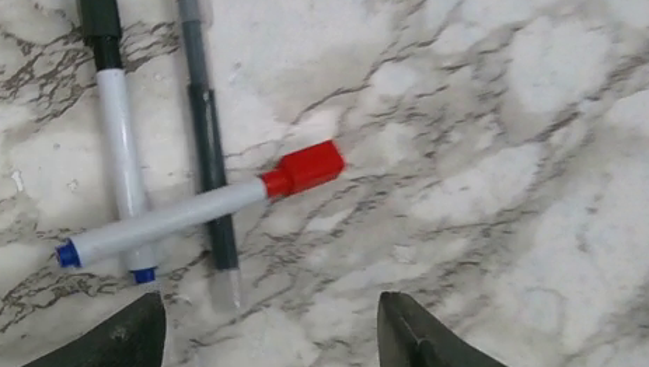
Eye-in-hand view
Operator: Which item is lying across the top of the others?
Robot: The red-capped marker
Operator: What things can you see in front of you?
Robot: I see a white marker with a red cap, a white marker with a dark cap, a dark pen, and my gripper fingers over a marbled surface.
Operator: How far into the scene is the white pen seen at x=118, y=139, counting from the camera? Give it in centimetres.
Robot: 20.0
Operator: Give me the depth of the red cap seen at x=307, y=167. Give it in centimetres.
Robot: 21.9
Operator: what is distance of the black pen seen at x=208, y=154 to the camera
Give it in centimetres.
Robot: 21.3
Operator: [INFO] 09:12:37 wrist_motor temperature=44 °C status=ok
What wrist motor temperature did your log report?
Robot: 44 °C
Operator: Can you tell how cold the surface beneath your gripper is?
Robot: No, I can't tell its temperature.
